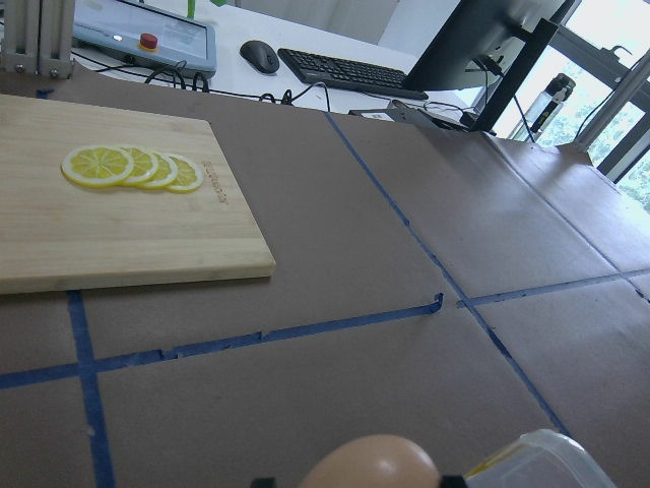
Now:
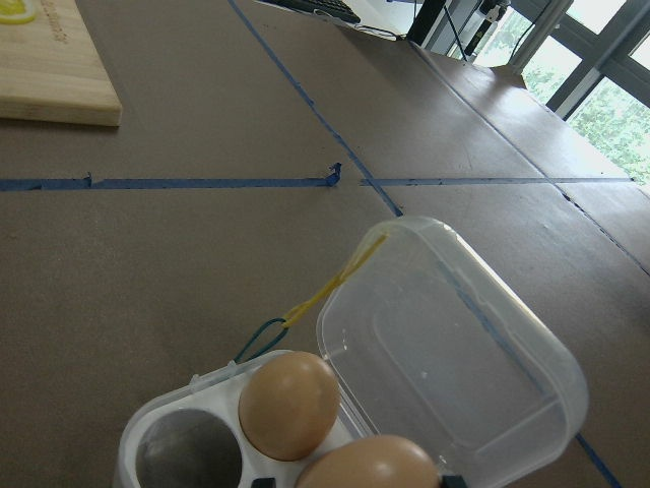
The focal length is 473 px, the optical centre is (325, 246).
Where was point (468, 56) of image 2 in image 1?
[534, 133]
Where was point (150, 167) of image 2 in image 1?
[299, 314]
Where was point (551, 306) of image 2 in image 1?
[633, 423]
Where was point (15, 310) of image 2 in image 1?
[234, 465]
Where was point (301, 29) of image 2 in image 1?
[388, 138]
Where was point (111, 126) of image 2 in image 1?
[265, 277]
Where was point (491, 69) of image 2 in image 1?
[557, 148]
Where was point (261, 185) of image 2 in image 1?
[380, 320]
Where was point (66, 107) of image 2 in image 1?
[238, 269]
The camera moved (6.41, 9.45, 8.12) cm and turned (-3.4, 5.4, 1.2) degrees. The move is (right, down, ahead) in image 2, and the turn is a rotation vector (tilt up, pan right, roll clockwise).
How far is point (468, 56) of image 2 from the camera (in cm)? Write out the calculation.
Same point in image 1: (534, 133)
Lens distortion: small
Without the rotation = (534, 133) rotated by (3.4, -5.4, -1.2) degrees = (483, 104)
Parallax in y = 104 - 56 = 48 px
Pixels from centre = 104 - 246 = -142 px
Depth = (focal length × move down - pixels from centre × move ahead) / parallax = (473 × 9.45 - (-142) × 8.12) / 48 = (4469.85 - (-1153.04)) / 48 = 5622.89 / 48 = 117.1 cm
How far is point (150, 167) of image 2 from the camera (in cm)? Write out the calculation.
Same point in image 1: (299, 314)
Lens distortion: small
Without the rotation = (299, 314) rotated by (3.4, -5.4, -1.2) degrees = (255, 287)
Parallax in y = 287 - 167 = 120 px
Pixels from centre = 287 - 246 = 41 px
Depth = (focal length × move down - pixels from centre × move ahead) / parallax = (473 × 9.45 - 41 × 8.12) / 120 = (4469.85 - 332.92) / 120 = 4136.93 / 120 = 34.5 cm
